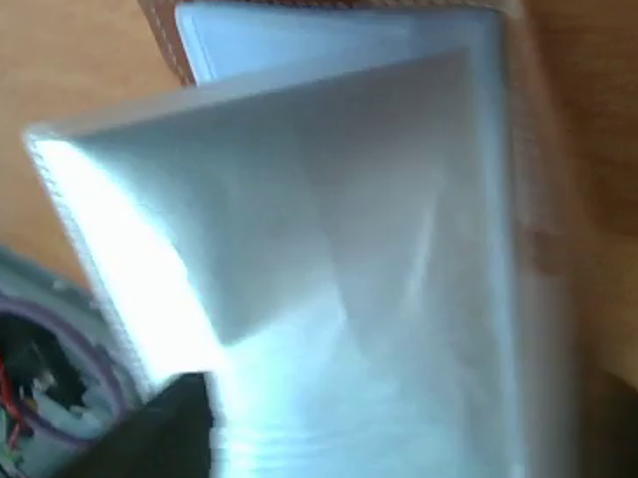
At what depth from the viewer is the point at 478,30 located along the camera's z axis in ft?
0.30

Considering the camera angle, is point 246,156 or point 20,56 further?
point 20,56

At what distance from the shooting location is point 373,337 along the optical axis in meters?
0.11

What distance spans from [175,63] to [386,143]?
79mm

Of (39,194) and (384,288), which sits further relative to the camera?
(39,194)

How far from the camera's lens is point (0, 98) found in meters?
0.23

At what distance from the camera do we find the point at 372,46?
0.344ft

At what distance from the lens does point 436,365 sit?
11.5cm

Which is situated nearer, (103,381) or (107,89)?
(107,89)

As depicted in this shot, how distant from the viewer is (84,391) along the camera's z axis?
0.39 m

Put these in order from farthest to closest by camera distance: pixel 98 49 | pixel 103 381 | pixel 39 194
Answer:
1. pixel 103 381
2. pixel 39 194
3. pixel 98 49

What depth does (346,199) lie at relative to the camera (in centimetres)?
10.1

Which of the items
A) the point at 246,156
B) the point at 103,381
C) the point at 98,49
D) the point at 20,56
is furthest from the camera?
the point at 103,381

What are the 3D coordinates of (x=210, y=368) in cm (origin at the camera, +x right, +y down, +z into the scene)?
(-1.7, 2.1, 11.5)

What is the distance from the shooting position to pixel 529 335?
0.374ft

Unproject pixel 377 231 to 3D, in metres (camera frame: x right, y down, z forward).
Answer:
(0.009, -0.001, 0.103)

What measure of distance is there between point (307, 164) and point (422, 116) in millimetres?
18

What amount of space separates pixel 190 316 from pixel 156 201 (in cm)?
2.0

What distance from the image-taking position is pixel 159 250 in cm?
10.7

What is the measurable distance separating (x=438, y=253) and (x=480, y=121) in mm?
21

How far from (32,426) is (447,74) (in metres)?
0.42

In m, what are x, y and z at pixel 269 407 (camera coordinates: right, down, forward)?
(-0.008, 0.027, 0.118)
